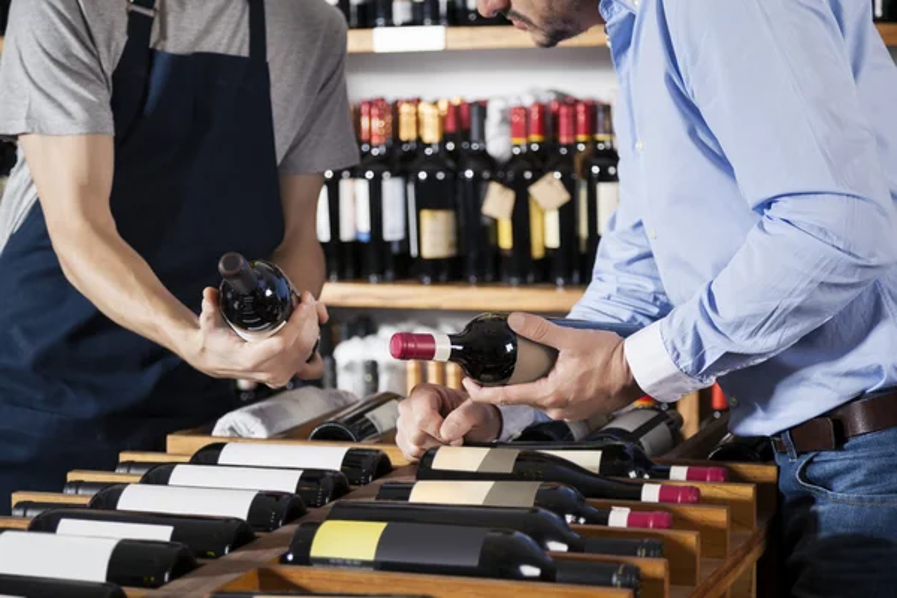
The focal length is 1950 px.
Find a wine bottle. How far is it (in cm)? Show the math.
Pixel: (444, 553)
Opposite edges: (295, 538), (639, 574)
Apparent size = sqrt((639 - 295)^2 + (574 - 538)^2) = 346 px
Real size: about 28.3 cm
Depth = focal length * real size / apparent size = 1950 * 28.3 / 346 = 159.5 cm
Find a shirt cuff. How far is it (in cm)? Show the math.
Pixel: (657, 367)
Opposite edges: (633, 335), (680, 396)
Apparent size = sqrt((680 - 633)^2 + (396 - 335)^2) = 77 px
Real size: about 7.3 cm
Depth = focal length * real size / apparent size = 1950 * 7.3 / 77 = 184.9 cm
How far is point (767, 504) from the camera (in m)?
1.94
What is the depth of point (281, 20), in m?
2.45
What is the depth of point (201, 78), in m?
2.37
